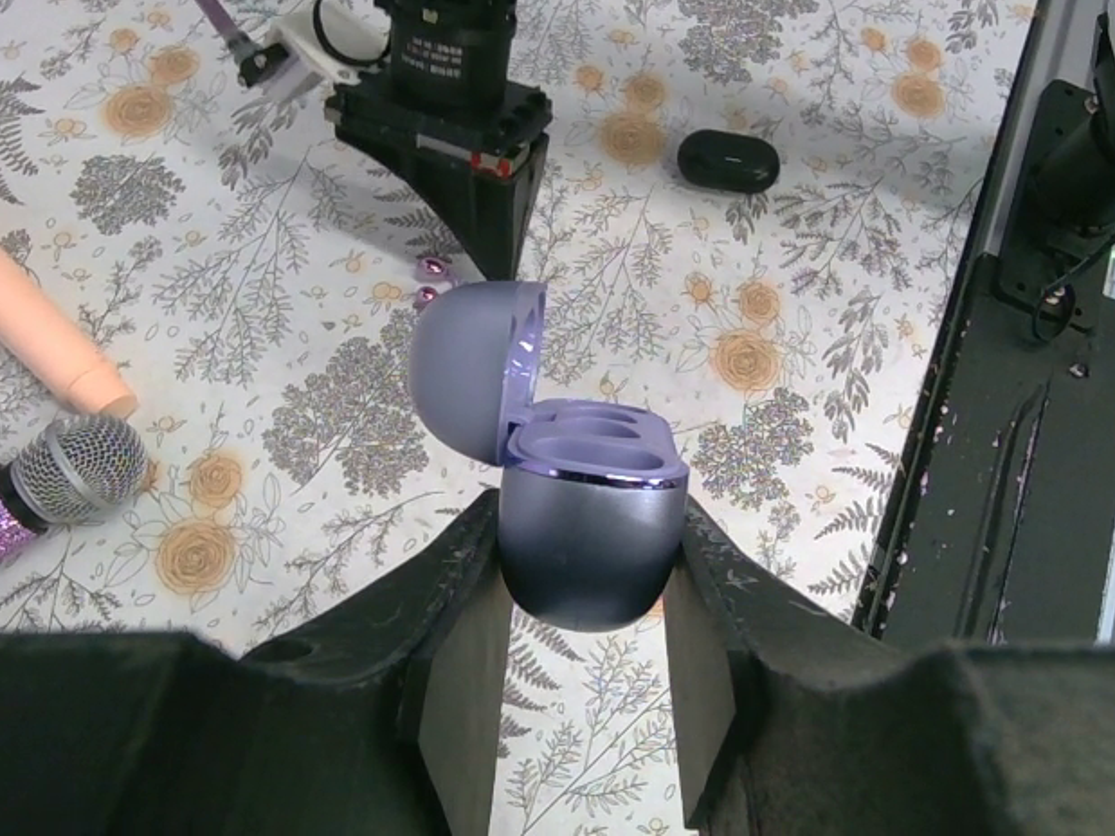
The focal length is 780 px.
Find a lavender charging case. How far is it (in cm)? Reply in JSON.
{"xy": [597, 474], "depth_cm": 10.6}
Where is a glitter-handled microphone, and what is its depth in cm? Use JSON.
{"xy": [71, 476], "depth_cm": 36.1}
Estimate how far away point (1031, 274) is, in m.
0.51
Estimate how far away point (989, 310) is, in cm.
50.4
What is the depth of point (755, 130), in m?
0.53
